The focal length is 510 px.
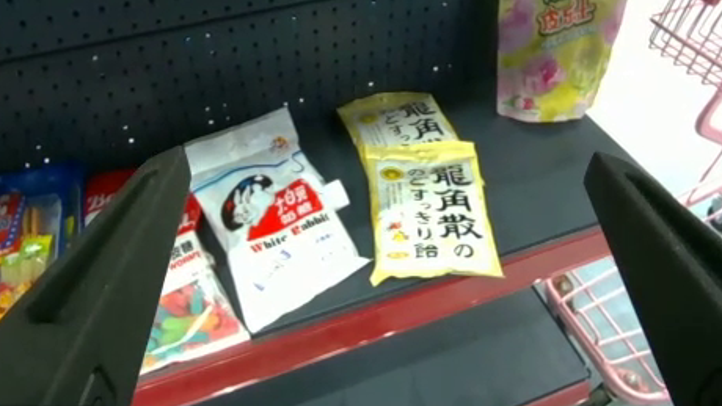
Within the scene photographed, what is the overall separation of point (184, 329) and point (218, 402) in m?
0.401

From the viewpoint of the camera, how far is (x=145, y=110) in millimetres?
594

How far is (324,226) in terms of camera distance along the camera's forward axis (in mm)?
531

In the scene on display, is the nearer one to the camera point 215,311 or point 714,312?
point 714,312

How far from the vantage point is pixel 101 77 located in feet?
1.802

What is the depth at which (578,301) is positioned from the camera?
97.6cm

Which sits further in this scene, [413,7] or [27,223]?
[413,7]

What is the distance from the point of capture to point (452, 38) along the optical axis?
2.229 feet

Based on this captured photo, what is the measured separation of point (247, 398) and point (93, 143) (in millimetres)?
461

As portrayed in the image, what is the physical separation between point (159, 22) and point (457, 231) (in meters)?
0.383

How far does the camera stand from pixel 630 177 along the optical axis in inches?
4.60

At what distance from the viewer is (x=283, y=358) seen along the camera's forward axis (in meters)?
0.503

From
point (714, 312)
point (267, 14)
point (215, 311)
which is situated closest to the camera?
point (714, 312)

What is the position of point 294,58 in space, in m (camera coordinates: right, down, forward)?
(-0.081, -0.175, 0.618)

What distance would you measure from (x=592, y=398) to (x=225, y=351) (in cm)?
69.0

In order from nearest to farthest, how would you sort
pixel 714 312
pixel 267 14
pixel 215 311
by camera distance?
pixel 714 312, pixel 215 311, pixel 267 14

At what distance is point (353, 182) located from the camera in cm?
60.6

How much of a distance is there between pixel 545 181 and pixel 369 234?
231mm

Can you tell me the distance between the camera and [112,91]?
0.565m

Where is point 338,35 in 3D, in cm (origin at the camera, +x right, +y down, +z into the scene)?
(-2.7, -20.3, 61.7)

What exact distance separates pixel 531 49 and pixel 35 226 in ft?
1.969

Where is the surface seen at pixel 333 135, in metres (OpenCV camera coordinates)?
(-0.035, -0.087, 0.665)
